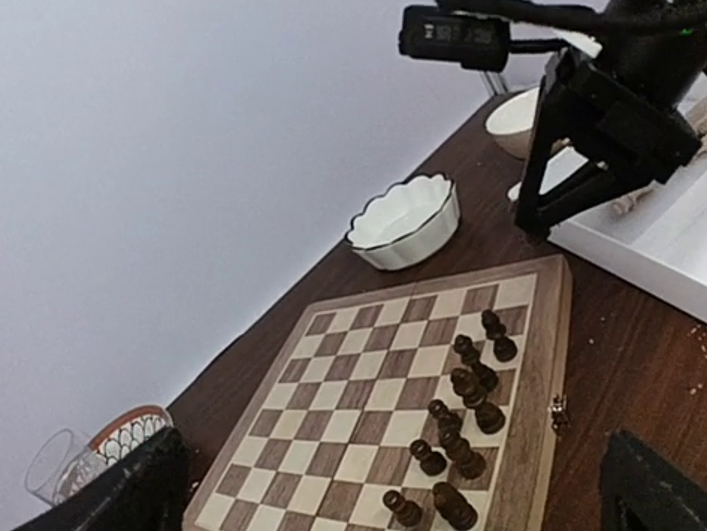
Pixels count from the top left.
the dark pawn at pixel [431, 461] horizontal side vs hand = right
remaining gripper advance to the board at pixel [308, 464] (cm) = 16.4
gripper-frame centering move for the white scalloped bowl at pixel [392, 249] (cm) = left: 0.3, down: 17.4
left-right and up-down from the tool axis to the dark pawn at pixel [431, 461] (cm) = right: 2.2, down: 17.1
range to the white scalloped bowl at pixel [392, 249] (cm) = 52.8
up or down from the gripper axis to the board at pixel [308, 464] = down
